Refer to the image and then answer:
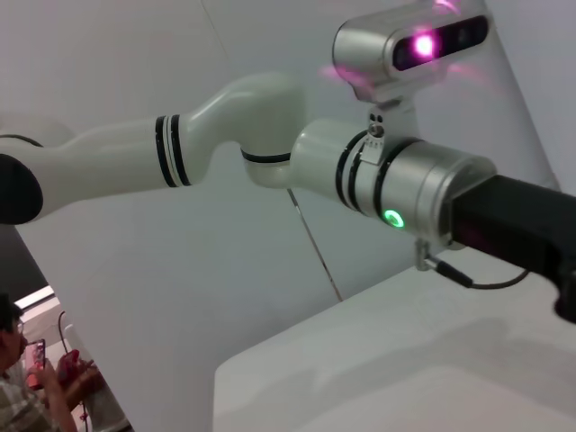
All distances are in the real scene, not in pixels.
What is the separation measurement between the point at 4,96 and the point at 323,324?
0.573 meters

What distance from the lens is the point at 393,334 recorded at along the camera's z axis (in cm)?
67.3

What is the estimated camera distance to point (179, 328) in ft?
2.906

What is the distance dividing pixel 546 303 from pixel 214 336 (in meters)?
0.512

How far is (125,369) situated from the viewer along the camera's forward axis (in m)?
0.891

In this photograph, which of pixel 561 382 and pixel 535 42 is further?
pixel 535 42

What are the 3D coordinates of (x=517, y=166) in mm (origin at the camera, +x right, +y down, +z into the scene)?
(364, -84, 896)

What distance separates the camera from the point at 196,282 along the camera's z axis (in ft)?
2.873

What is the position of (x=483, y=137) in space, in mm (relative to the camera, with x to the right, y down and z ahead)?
(306, -130, 886)

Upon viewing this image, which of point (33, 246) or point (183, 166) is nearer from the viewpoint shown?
point (183, 166)

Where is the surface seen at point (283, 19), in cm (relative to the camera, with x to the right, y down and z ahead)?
(-1.7, -30.3, 83.8)

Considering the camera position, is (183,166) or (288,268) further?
(288,268)

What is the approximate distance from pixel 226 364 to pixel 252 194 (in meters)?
0.262

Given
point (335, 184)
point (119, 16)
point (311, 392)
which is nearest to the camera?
point (335, 184)

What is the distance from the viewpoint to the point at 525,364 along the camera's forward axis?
0.512m

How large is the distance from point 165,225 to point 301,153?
454mm

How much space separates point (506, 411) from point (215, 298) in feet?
1.701

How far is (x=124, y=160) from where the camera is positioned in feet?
1.583

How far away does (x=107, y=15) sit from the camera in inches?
31.85

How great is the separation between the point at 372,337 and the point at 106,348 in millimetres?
448

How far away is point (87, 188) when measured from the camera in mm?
493

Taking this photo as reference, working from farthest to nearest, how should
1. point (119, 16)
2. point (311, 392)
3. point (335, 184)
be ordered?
point (119, 16)
point (311, 392)
point (335, 184)

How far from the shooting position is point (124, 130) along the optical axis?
0.488m
